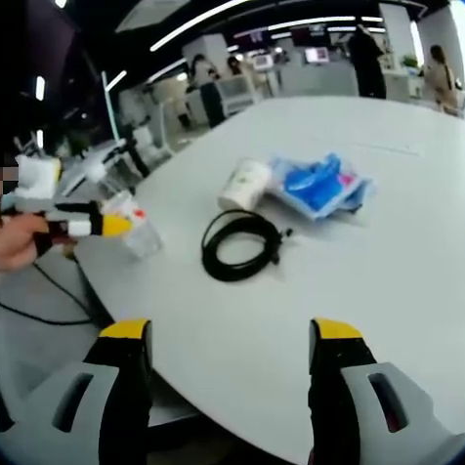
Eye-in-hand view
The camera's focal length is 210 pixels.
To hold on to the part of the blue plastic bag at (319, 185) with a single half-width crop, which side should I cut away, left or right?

Left.

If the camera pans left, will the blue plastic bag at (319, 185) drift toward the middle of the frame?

No.

